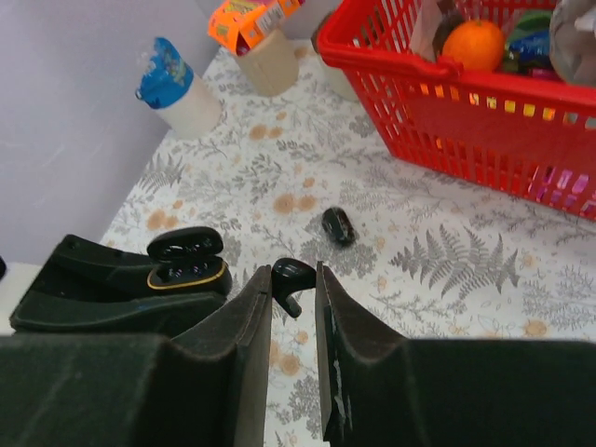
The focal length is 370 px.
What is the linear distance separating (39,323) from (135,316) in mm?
52

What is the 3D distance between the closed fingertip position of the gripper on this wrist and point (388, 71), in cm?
27.5

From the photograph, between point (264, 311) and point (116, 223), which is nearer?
point (264, 311)

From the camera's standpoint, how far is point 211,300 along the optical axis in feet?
0.765

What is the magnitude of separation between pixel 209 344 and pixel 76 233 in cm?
83.4

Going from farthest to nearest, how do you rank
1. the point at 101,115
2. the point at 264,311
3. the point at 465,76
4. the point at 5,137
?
1. the point at 101,115
2. the point at 5,137
3. the point at 465,76
4. the point at 264,311

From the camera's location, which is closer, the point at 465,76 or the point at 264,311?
the point at 264,311

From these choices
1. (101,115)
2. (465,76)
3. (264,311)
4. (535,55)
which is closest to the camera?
(264,311)

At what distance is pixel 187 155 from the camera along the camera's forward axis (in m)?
0.766

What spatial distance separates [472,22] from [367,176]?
248 mm

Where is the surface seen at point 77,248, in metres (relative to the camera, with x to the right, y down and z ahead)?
(-0.157, 0.015, 0.259)

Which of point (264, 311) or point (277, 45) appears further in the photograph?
point (277, 45)

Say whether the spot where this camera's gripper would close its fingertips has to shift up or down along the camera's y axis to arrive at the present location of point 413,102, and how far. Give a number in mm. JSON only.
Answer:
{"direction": "up", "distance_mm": 154}

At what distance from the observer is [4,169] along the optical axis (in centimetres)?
63.5

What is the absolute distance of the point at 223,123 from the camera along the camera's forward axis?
0.763 metres

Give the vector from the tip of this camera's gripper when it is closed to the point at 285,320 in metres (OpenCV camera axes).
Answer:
(-0.017, 0.116, 0.382)

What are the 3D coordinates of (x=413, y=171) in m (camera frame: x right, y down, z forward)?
(0.174, -0.084, 0.549)

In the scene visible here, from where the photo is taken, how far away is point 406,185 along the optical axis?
544 mm

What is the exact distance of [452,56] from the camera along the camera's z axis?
1.606 feet

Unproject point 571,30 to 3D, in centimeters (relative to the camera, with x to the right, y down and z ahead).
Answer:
(29.8, -21.6, 39.6)

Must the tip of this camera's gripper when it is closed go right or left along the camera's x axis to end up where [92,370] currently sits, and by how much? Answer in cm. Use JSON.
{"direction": "left", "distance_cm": 1.7}

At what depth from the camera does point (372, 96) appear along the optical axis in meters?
0.427

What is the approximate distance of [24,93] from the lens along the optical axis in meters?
0.630

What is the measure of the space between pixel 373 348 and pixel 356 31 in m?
0.420

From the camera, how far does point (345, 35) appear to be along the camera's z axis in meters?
0.396

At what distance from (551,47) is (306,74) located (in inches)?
16.79

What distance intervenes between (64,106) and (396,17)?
0.613m
